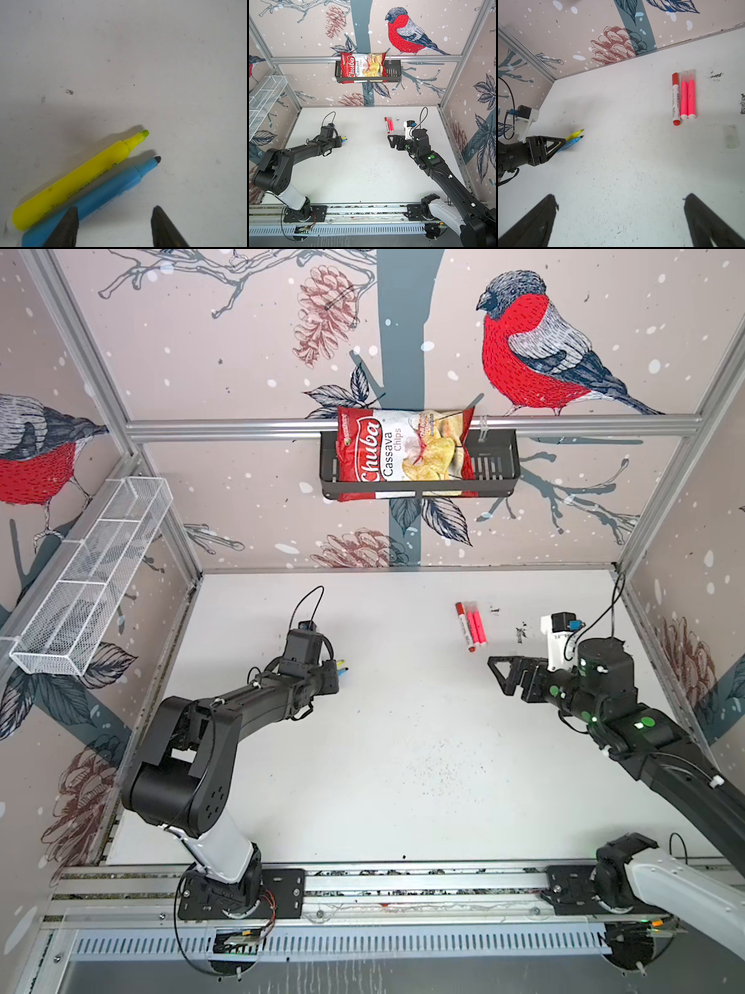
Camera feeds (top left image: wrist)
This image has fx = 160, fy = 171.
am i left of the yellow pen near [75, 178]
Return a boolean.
false

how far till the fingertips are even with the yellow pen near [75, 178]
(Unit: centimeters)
2.9 cm

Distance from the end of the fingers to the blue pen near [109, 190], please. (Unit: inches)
1.1 in

